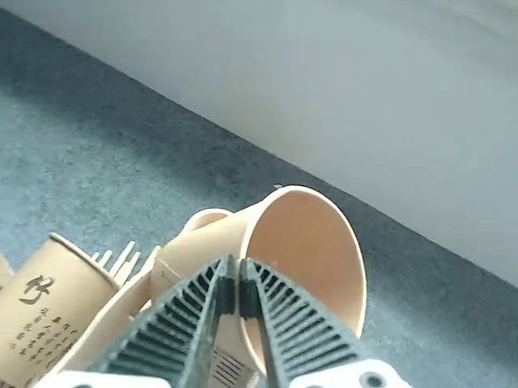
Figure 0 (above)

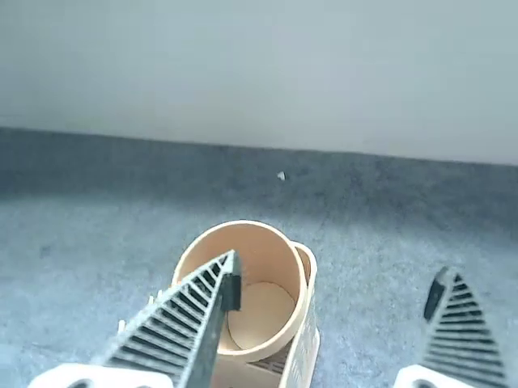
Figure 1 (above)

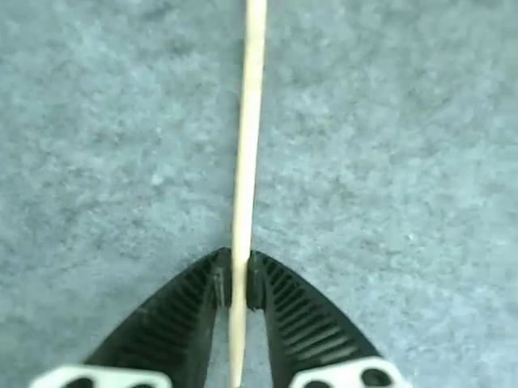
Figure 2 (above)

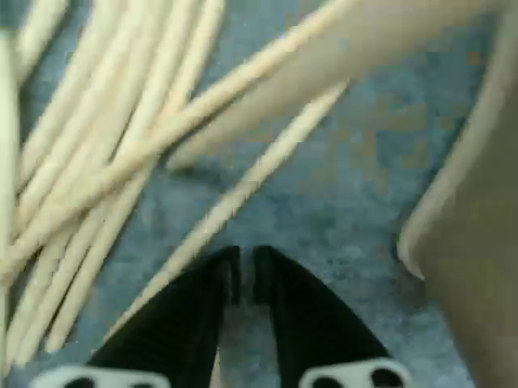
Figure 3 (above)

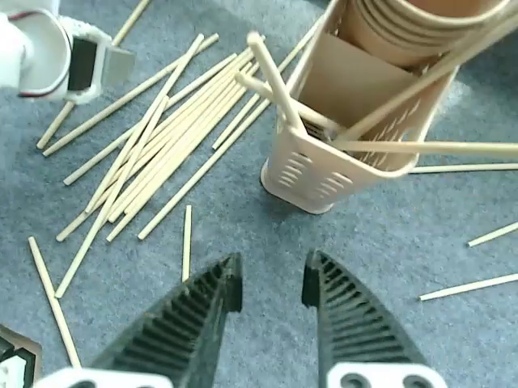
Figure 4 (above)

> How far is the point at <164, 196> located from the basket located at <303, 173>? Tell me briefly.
14.5 cm
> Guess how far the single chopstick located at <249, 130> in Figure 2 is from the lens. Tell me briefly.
Looks like 11.3 cm.
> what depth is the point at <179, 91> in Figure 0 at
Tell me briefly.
Close to 48.7 cm.
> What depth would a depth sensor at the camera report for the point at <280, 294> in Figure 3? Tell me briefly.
Around 10.0 cm.
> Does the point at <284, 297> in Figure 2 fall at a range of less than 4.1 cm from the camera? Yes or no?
no
